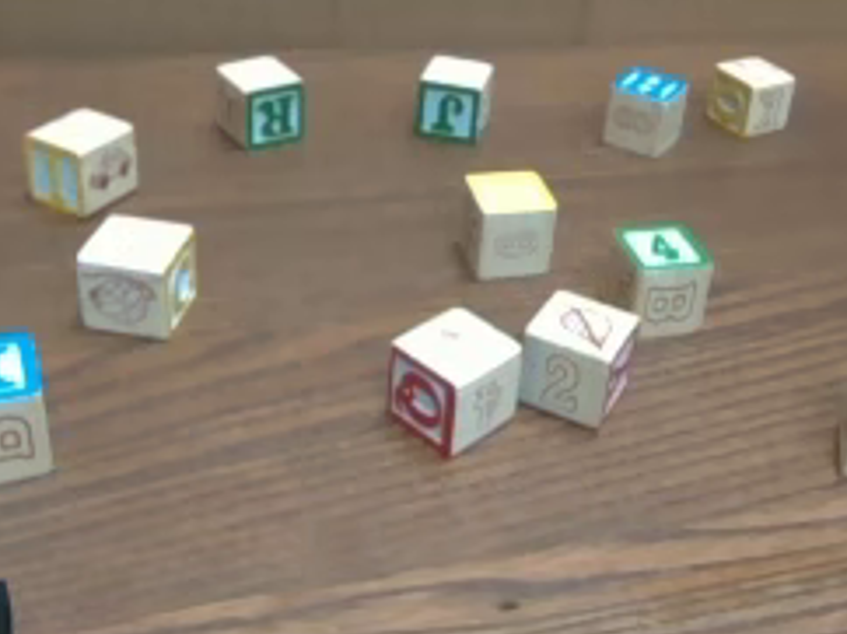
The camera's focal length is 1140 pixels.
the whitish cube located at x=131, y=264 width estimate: 4 centimetres
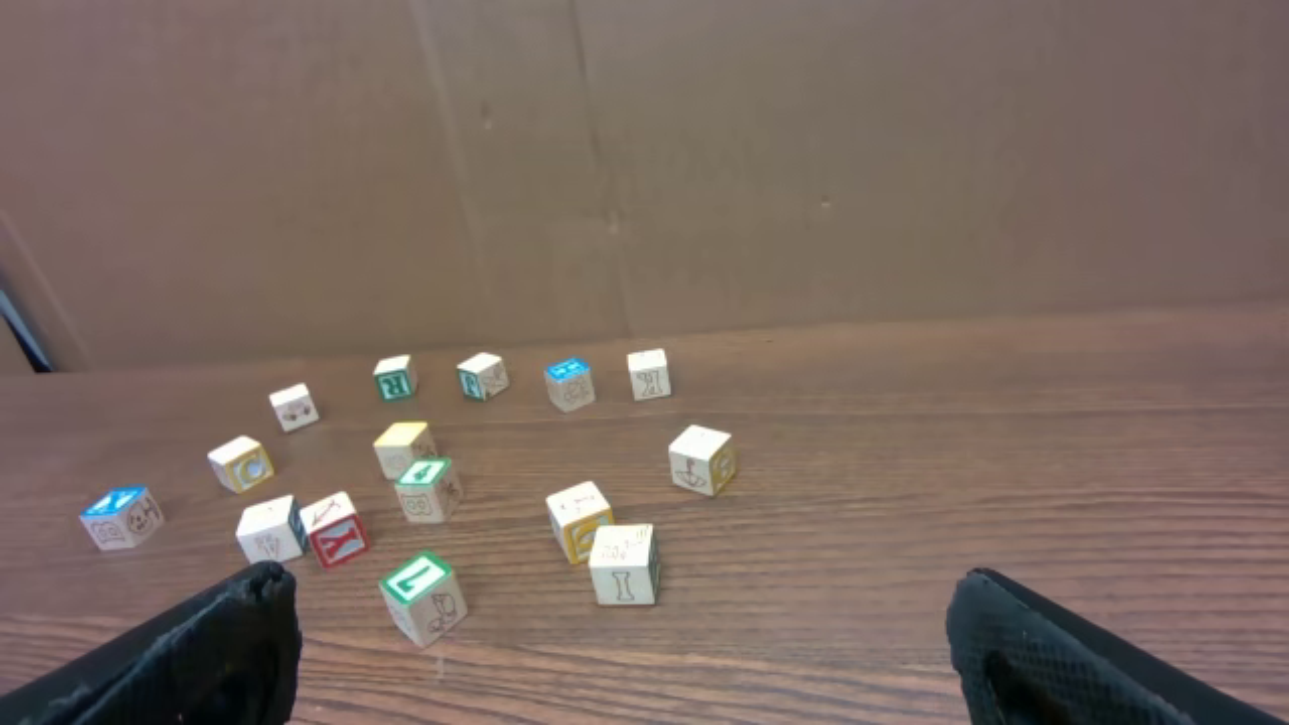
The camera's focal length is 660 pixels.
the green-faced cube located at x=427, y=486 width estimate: 4 centimetres
